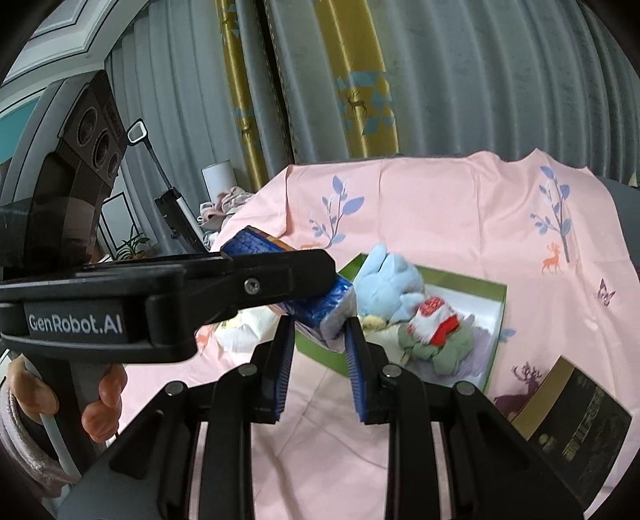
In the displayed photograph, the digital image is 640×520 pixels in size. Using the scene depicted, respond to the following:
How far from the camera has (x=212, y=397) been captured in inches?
2.42

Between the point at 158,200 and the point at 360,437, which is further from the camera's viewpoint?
the point at 158,200

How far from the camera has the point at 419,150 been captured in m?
0.850

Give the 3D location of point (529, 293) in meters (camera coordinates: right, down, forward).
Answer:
(0.385, 0.060, 0.329)

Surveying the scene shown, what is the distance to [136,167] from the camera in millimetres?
1562

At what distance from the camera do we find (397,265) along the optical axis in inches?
11.77

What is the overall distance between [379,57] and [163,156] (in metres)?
1.537

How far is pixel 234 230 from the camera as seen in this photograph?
715 mm

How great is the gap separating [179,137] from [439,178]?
158.2 centimetres

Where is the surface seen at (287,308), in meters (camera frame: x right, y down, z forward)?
(-0.014, 0.019, 0.101)

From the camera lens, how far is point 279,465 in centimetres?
20.4

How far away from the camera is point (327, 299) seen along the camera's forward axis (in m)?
0.093

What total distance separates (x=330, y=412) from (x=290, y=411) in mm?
52

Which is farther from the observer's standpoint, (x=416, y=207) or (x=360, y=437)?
(x=416, y=207)

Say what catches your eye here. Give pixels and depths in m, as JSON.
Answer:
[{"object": "curtains", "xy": [440, 80], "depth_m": 0.661}]

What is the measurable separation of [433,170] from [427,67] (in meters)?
0.544

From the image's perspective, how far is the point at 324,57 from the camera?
31.31 inches

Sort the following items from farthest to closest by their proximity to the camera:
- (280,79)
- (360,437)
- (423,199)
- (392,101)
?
1. (280,79)
2. (392,101)
3. (423,199)
4. (360,437)
